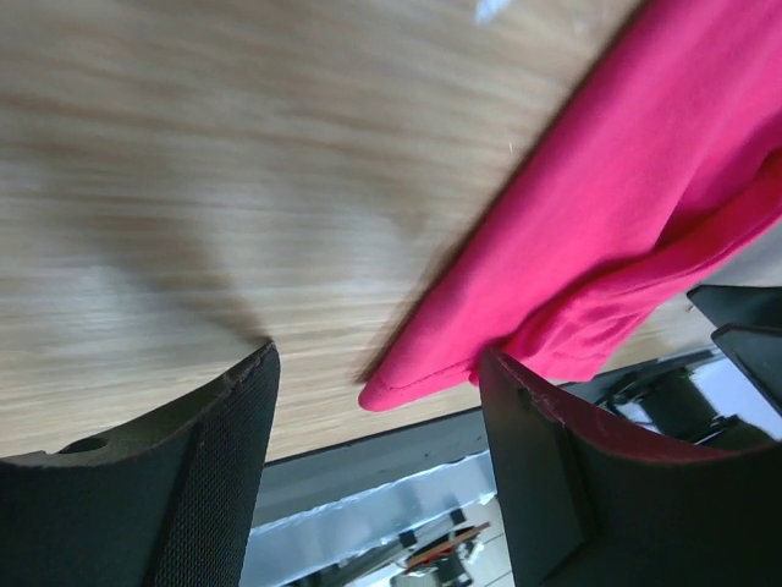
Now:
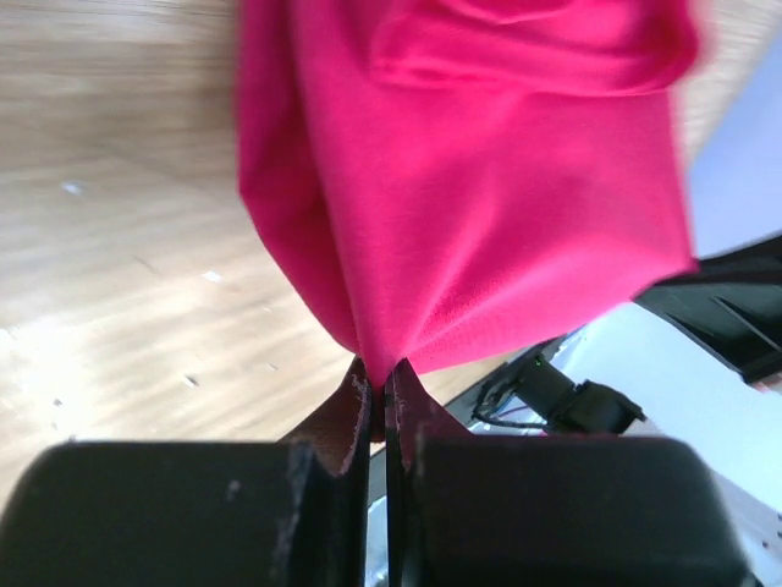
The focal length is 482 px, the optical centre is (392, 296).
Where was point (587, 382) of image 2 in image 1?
[735, 418]
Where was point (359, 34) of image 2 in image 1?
out of view
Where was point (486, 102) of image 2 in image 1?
out of view
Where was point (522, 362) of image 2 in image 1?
[668, 370]
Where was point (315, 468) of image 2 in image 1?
on the gripper
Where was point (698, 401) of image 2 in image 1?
out of view
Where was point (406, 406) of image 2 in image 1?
on the gripper
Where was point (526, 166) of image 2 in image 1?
out of view
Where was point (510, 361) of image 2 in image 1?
[661, 362]
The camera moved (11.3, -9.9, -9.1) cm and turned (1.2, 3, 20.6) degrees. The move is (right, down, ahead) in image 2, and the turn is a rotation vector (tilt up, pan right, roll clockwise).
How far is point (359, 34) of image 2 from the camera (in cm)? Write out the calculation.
Match in image 1: out of view, so can't triangulate
Estimated depth ≈ 13.9 cm
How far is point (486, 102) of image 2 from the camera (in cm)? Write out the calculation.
Match in image 1: out of view, so can't triangulate
Estimated depth ≈ 17.5 cm
